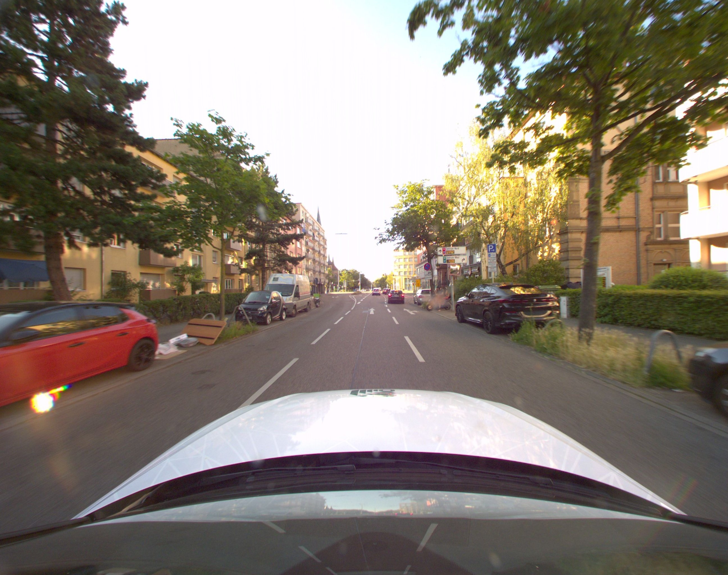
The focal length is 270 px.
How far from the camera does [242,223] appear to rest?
28.9ft

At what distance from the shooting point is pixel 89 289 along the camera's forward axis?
51.9 feet

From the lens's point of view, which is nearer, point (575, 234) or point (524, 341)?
point (524, 341)

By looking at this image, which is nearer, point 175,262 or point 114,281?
point 114,281

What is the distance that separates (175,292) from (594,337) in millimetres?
25556

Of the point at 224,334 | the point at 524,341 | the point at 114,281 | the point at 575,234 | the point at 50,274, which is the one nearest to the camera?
the point at 524,341

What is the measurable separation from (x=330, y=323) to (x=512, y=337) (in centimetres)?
722

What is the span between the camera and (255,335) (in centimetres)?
979

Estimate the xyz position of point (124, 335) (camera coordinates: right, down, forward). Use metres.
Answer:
(-4.60, 0.91, 5.13)

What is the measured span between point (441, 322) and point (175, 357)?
946 cm

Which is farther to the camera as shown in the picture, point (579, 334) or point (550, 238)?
point (550, 238)

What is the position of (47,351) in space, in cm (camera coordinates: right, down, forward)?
(-462, 93, 391)

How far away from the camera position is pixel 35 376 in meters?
3.77

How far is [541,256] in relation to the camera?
21.6m

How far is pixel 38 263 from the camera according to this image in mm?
12719

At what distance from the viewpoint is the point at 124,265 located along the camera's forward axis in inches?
714

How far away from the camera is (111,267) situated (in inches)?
678

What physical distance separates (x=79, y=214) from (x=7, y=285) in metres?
6.71

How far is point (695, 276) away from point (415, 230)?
12.4 metres

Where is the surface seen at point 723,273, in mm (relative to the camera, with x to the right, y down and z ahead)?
(14708, -515, 11294)

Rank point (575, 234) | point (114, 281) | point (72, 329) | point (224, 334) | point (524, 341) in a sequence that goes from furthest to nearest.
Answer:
point (575, 234), point (114, 281), point (224, 334), point (524, 341), point (72, 329)

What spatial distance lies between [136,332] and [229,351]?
2.22 m

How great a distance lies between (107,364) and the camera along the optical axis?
482 cm
